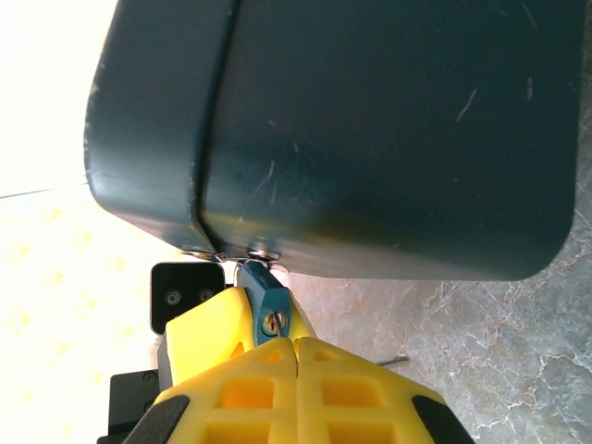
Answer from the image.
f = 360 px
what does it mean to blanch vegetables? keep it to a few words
boil briefly, then chill in ice water

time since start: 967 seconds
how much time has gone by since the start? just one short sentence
967 seconds have gone by since the start.

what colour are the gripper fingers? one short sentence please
the gripper fingers are yellow.

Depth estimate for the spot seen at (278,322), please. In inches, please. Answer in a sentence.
Relative to the camera, the spot seen at (278,322) sits at a depth of 4.5 inches.

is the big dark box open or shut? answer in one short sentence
the dark box is shut.

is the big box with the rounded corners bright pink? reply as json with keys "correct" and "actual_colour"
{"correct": false, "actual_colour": "very dark green, almost black"}

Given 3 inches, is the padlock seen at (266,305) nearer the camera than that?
No

